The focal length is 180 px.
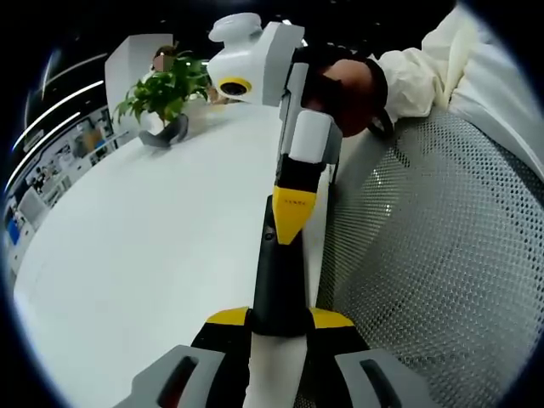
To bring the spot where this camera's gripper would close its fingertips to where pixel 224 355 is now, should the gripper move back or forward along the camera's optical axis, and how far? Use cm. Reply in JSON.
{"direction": "back", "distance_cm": 6.9}

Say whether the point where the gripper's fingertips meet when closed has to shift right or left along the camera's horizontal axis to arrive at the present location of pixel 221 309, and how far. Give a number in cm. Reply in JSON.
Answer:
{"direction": "left", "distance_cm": 4.5}

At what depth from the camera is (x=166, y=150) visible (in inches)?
16.70

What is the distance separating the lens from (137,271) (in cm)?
14.1

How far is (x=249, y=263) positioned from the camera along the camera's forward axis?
0.155m

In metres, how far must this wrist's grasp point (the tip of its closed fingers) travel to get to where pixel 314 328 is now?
0.048

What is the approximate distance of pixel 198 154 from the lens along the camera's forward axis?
358 mm

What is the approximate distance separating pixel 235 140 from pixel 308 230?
34.2 centimetres

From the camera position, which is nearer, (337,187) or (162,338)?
(162,338)

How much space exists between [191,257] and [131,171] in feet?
1.312

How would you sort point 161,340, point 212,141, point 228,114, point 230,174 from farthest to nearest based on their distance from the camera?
point 228,114 → point 212,141 → point 230,174 → point 161,340

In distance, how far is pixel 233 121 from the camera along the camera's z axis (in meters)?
0.608

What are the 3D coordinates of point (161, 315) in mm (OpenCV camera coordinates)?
(-102, 82, 112)

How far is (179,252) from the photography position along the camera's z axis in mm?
162

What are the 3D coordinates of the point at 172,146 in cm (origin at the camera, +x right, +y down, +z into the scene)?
(-32.6, -21.8, 43.5)

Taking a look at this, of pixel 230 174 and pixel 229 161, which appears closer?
pixel 230 174

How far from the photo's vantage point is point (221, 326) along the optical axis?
0.257ft

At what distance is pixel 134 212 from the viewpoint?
0.703 ft

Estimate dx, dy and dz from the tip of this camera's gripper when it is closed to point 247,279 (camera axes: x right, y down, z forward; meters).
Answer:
(-0.026, 0.000, 0.020)

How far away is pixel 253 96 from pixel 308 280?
163mm

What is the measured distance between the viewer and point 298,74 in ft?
0.265

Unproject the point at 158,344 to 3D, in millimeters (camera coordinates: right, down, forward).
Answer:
(-99, 101, 92)

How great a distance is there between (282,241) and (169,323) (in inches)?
4.65

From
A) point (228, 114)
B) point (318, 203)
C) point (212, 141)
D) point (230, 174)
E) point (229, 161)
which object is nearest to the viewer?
point (318, 203)

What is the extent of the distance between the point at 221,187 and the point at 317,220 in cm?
14.6

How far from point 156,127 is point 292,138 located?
666mm
